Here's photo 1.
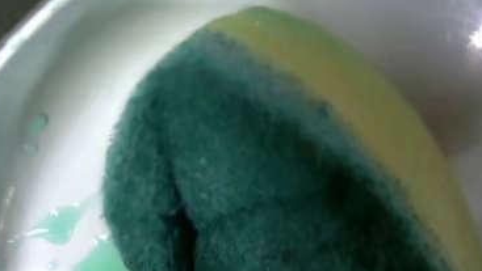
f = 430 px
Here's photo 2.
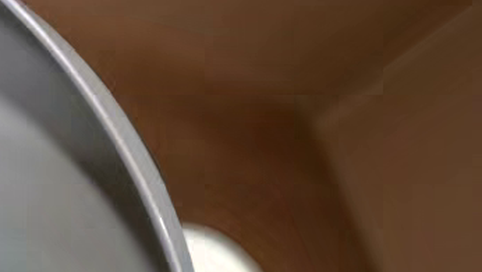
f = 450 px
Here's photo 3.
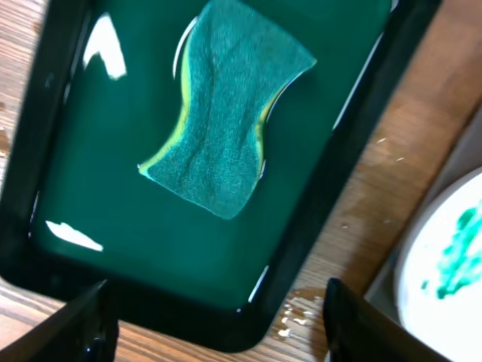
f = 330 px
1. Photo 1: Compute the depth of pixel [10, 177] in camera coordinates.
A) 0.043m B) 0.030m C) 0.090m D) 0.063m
C
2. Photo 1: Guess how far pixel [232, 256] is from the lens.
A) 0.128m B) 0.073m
B
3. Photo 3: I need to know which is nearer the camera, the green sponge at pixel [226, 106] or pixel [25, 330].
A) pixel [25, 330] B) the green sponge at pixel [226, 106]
B
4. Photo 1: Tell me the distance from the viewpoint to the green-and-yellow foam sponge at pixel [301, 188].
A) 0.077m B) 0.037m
A
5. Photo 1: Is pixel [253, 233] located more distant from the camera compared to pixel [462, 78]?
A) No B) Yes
A
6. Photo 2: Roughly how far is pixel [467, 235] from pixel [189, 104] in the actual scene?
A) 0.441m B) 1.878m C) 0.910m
A
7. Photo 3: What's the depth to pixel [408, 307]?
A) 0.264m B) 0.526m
A
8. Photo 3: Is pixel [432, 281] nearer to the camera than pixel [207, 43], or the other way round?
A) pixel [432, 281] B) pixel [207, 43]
B
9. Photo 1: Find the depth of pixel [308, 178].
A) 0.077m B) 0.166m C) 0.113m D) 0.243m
A
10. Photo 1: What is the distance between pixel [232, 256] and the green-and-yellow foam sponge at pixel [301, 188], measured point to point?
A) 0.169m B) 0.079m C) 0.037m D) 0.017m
D
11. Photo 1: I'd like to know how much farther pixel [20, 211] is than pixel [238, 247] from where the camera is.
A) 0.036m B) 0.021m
B
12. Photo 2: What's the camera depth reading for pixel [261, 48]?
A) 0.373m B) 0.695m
B
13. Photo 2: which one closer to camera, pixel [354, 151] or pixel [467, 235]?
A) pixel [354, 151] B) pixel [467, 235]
B
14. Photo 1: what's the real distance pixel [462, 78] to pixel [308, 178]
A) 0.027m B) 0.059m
B
